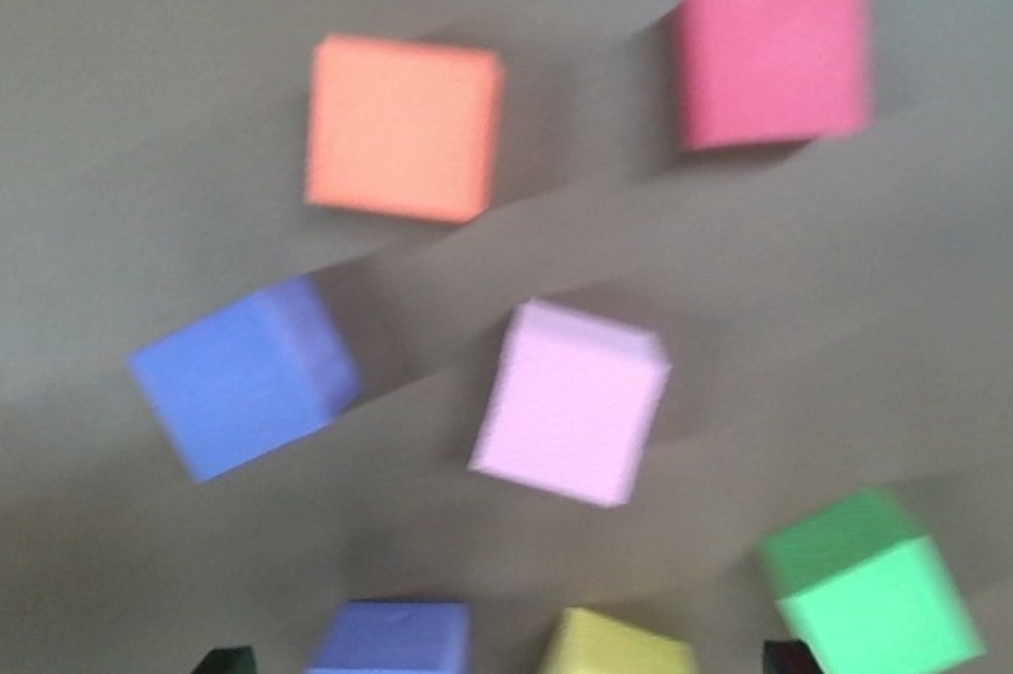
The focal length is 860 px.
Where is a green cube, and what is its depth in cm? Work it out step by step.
Location: (863, 586)
Opposite edges: (793, 632), (941, 562)
Apparent size = sqrt((941 - 793)**2 + (632 - 562)**2) = 164 px
Real size ~ 6.8 cm
Depth = focal length * real size / apparent size = 860 * 6.8 / 164 = 35.7 cm
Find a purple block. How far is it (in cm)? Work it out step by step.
Location: (578, 387)
Opposite edges: (496, 382), (649, 425)
Apparent size = sqrt((649 - 496)**2 + (425 - 382)**2) = 159 px
Real size ~ 6.2 cm
Depth = focal length * real size / apparent size = 860 * 6.2 / 159 = 33.5 cm
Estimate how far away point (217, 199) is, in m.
0.381
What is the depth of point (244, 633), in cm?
42.6
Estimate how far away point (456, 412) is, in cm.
40.2
